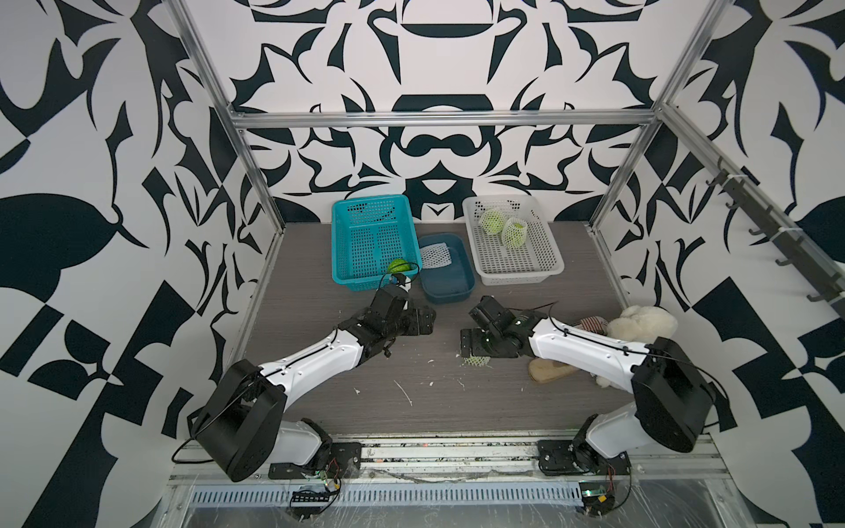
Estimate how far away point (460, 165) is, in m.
1.090
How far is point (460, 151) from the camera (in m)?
1.055
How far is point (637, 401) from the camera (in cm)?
45.6
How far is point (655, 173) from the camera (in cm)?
97.3
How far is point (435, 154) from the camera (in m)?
1.058
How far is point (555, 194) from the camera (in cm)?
119.1
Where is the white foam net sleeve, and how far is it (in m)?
(491, 220), 1.137 m
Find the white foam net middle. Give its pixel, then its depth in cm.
(513, 233), 110.2 cm
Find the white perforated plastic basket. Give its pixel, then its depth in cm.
(512, 240), 111.6 cm
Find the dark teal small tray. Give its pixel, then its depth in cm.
(448, 270), 110.6 cm
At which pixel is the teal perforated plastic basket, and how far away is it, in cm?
(369, 233), 119.5 cm
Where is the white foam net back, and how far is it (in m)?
(437, 254), 1.084 m
